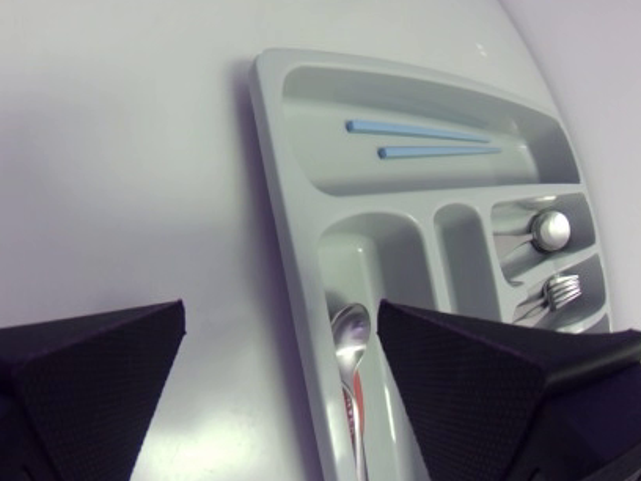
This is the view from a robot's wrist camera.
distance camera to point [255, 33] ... 20.0 cm
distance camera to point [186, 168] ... 15.9 cm
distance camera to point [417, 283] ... 17.5 cm
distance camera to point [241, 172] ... 17.3 cm
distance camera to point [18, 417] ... 3.3 cm
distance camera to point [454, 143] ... 27.7 cm
